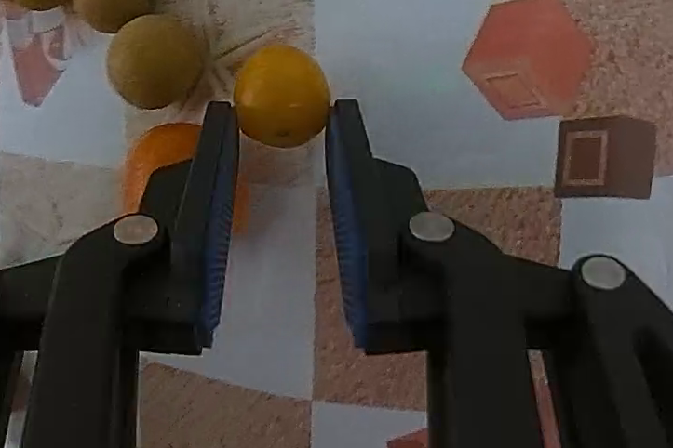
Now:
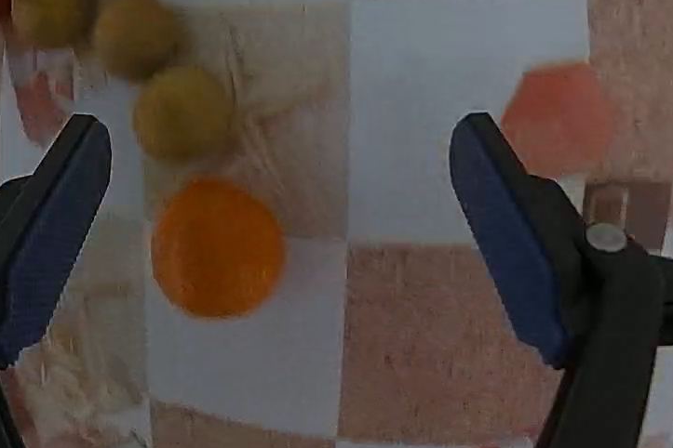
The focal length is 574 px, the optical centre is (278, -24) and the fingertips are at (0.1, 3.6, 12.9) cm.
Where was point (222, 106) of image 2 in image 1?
[191, 51]
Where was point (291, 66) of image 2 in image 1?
[259, 11]
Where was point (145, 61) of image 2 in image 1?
[121, 13]
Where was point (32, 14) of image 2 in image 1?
out of view
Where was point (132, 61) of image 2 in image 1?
[108, 13]
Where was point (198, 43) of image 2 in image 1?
out of view
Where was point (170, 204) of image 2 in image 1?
[136, 145]
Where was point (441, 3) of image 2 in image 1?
out of view
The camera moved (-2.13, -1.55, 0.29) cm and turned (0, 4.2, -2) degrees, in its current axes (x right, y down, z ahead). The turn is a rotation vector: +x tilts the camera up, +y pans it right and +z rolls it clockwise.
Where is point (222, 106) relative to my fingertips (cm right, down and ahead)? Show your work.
Same point in image 1: (191, 51)
Lens distortion: small
Without the rotation = (191, 51) rotated by (0, -4.2, 2) degrees = (145, 48)
Disparity in x = 145 - 222 = -77 px
Pixels from centre = 145 - 278 = -133 px
Depth = (focal length × move right - pixels from centre × move ahead) / disparity = (574 × (-2.13) - (-133) × 0.29) / (-77) = (-1222.62 - (-38.57)) / (-77) = -1184.05 / (-77) = 15.4 cm
Right of the camera = (x - centre x) × depth / focal length = (222 - 278) × 15.4 / 574 = -1.5 cm
Down from the camera = (y - centre y) × depth / focal length = (106 - (-24)) × 15.4 / 574 = 3.5 cm
Offset = (right, down, depth) - fingertips = (-1.5, 3.5, 15.4) - (0.1, 3.6, 12.9) = (-1.6, -0.1, 2.5) cm
Between the fingers? no
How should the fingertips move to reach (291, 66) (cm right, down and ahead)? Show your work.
Same point in image 1: (259, 11)
Lens distortion: small
Without the rotation = (259, 11) rotated by (0, -4.2, 2) degrees = (215, 10)
Disparity in x = 215 - 291 = -76 px
Pixels from centre = 215 - 278 = -63 px
Depth = (focal length × move right - pixels from centre × move ahead) / disparity = (574 × (-2.13) - (-63) × 0.29) / (-76) = (-1222.62 - (-18.27)) / (-76) = -1204.35 / (-76) = 15.8 cm
Right of the camera = (x - centre x) × depth / focal length = (291 - 278) × 15.8 / 574 = 0.4 cm
Down from the camera = (y - centre y) × depth / focal length = (66 - (-24)) × 15.8 / 574 = 2.5 cm
Offset = (right, down, depth) - fingertips = (0.4, 2.5, 15.8) - (0.1, 3.6, 12.9) = (0.3, -1.1, 2.9) cm
Between the fingers? no
